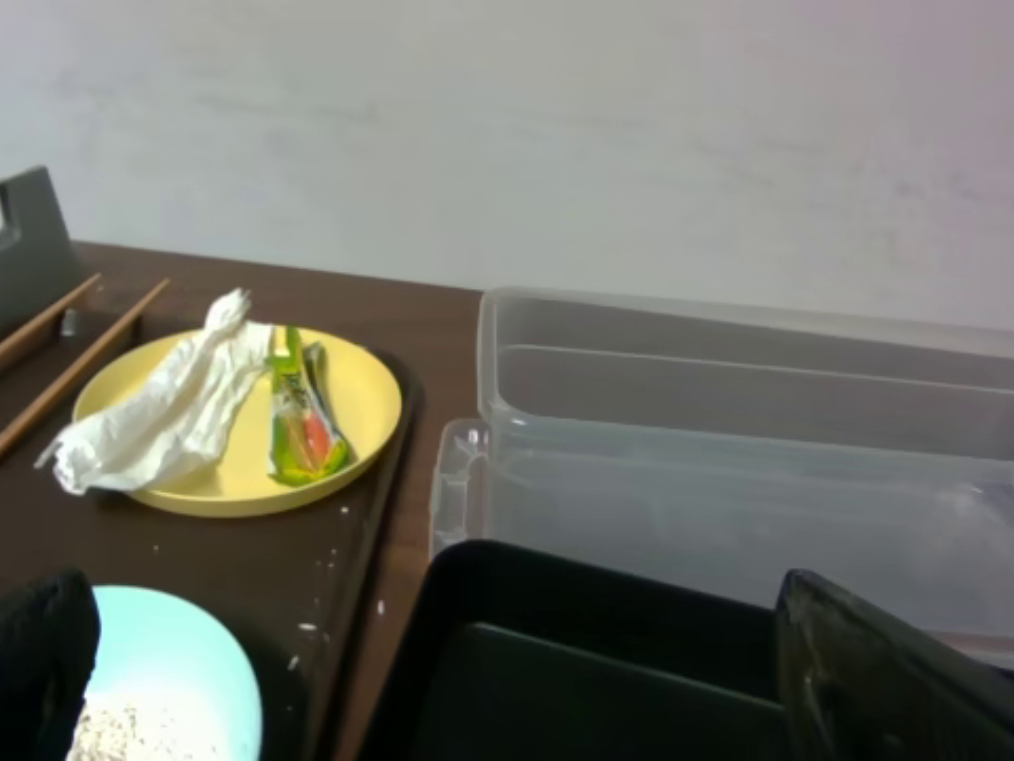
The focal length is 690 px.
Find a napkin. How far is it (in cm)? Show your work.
Pixel: (157, 436)
Edges: (144, 383), (212, 464)
Apparent size = √((212 - 144)² + (464 - 383)²) = 106 px
Actual size ≈ 6.0 cm
Distance from the camera = focal length · actual size / apparent size = 690 · 6.0 / 106 = 39.1 cm
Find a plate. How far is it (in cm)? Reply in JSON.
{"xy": [231, 489], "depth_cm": 35.9}
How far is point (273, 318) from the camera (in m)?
0.544
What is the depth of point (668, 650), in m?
0.279
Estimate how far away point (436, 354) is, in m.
0.509
